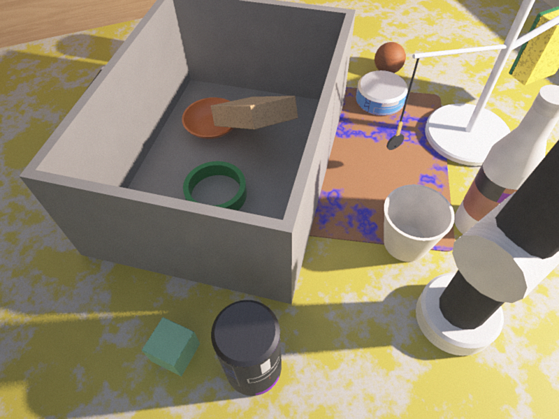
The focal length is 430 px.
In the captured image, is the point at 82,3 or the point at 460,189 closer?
the point at 460,189

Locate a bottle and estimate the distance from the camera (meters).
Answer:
(510, 160), 0.491 meters

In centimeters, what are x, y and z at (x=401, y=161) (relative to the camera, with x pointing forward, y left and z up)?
(69.1, -19.4, 7.6)

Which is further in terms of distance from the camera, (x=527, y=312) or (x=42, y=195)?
(x=527, y=312)

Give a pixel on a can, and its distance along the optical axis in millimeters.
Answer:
(381, 93), 734 millimeters

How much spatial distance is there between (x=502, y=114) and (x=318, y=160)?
0.418 metres

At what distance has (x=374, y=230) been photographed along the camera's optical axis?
617mm

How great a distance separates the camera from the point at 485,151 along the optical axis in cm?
68.2

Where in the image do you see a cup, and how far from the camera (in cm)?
(416,221), 60.5 cm

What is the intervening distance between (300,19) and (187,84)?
25.6cm

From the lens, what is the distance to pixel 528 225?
0.336 meters

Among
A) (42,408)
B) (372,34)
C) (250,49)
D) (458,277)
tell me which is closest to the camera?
(458,277)

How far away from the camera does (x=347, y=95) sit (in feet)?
2.577

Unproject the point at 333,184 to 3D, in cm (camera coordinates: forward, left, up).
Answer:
(66.6, -8.3, 3.8)

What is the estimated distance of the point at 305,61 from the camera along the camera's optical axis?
0.719m

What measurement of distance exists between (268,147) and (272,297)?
265 mm

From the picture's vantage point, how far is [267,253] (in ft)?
1.518

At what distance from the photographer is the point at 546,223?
32.3 cm

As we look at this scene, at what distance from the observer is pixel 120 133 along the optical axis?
61.8 cm

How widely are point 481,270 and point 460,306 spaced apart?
93 mm
